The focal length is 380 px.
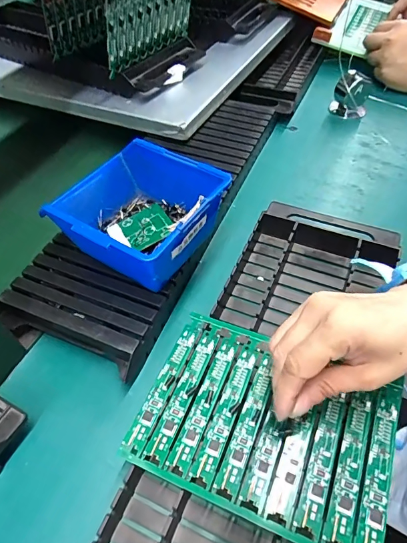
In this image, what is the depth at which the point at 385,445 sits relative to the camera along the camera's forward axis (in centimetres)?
24.4

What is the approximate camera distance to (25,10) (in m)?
0.67

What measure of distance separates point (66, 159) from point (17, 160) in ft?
0.24

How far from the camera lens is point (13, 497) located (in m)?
0.28

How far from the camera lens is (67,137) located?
22.69 inches

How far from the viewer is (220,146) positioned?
471 millimetres

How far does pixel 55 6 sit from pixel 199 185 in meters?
0.34

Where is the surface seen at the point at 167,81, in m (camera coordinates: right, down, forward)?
(-0.049, -0.255, 0.512)

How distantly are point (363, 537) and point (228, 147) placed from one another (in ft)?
1.31

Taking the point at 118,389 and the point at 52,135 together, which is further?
the point at 52,135

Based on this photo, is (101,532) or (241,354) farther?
(241,354)

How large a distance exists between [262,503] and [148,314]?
0.16 metres

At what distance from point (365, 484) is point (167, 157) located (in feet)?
0.98

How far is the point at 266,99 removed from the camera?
0.56 meters

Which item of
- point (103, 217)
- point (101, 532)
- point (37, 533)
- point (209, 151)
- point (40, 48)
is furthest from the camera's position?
point (40, 48)

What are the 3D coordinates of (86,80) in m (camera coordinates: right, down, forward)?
(-0.161, -0.263, 0.524)

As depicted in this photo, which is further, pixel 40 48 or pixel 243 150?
pixel 40 48

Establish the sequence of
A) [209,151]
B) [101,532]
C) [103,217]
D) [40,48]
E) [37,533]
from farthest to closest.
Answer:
[40,48], [209,151], [103,217], [37,533], [101,532]

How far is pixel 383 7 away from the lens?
0.77m

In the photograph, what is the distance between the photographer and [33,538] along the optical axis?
0.864 ft

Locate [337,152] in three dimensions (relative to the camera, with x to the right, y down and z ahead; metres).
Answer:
(0.180, -0.160, 0.513)

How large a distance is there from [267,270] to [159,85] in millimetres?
306

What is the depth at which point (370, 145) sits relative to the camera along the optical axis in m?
0.52
